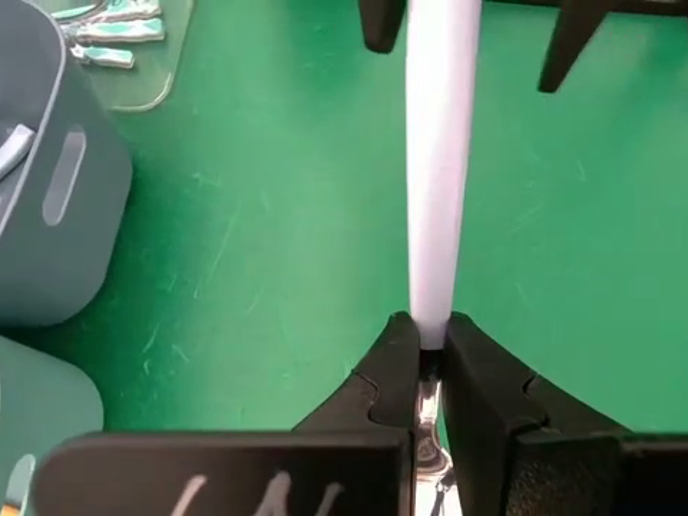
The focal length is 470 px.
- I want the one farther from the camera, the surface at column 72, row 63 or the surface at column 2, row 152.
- The surface at column 2, row 152
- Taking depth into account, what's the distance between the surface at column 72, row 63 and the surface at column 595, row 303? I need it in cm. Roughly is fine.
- Approximately 36 cm
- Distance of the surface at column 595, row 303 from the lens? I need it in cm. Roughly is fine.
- Approximately 32 cm
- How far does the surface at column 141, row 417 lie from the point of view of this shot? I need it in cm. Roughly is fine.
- Approximately 31 cm
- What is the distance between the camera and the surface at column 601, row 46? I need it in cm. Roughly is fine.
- Approximately 39 cm
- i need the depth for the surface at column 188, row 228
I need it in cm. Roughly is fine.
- Approximately 35 cm
